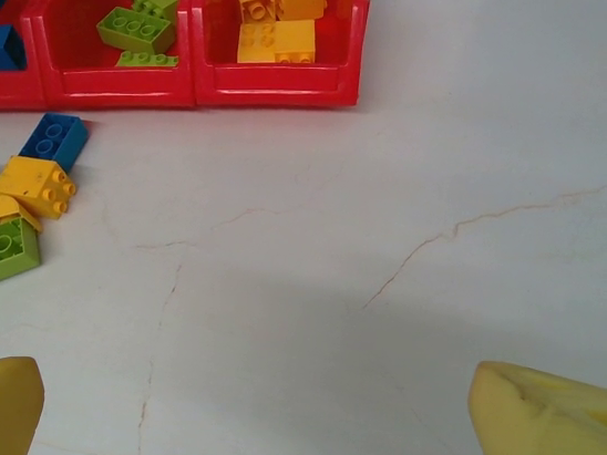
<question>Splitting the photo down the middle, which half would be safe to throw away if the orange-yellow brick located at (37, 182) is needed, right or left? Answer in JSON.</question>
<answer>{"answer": "right"}</answer>
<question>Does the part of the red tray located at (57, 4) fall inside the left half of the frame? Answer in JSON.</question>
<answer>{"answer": "yes"}</answer>
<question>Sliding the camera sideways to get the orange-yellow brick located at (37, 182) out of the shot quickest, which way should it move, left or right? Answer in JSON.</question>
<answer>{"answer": "right"}</answer>
